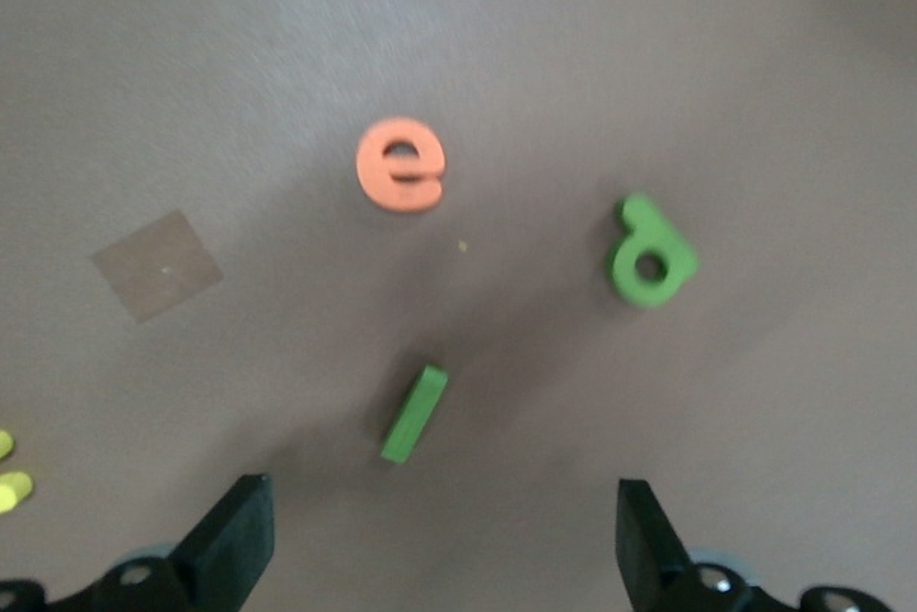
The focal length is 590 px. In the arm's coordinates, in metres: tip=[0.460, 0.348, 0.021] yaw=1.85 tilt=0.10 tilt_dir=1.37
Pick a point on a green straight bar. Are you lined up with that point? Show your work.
Green straight bar: at (412, 412)
Going straight down, the gripper lands at: (446, 444)
Error right in the picture ≈ -0.010 m
Error up in the picture ≈ 0.014 m
Picture right, in the arm's axes = (cos(yaw), sin(yaw)) = (cos(1.85), sin(1.85)) = (-0.276, 0.961)
Picture up, in the arm's axes = (-sin(yaw), cos(yaw)) = (-0.961, -0.276)
Move = error right × picture right + error up × picture up = -0.010 × (-0.276, 0.961) + 0.014 × (-0.961, -0.276) = (-0.011, -0.013) m
New position = tip + move = (0.460, 0.348) + (-0.011, -0.013) = (0.449, 0.335) m
Distance to move = √((-0.011)² + (-0.013)²) = 0.017 m
Lined up (within 0.02 m)? 0.017 < 0.02, so yes
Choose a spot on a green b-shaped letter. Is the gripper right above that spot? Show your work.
Green b-shaped letter: at (651, 253)
Going straight down, the gripper lands at: (446, 444)
Error right in the picture ≈ 0.067 m
Error up in the picture ≈ 0.062 m
Picture right, in the arm's axes = (cos(yaw), sin(yaw)) = (cos(1.85), sin(1.85)) = (-0.276, 0.961)
Picture up, in the arm's axes = (-sin(yaw), cos(yaw)) = (-0.961, -0.276)
Move = error right × picture right + error up × picture up = 0.067 × (-0.276, 0.961) + 0.062 × (-0.961, -0.276) = (-0.078, 0.047) m
New position = tip + move = (0.460, 0.348) + (-0.078, 0.047) = (0.382, 0.395) m
Distance to move = √((-0.078)² + 0.047²) = 0.091 m
Lined up (within 0.02 m)? 0.091 ≥ 0.02, so no
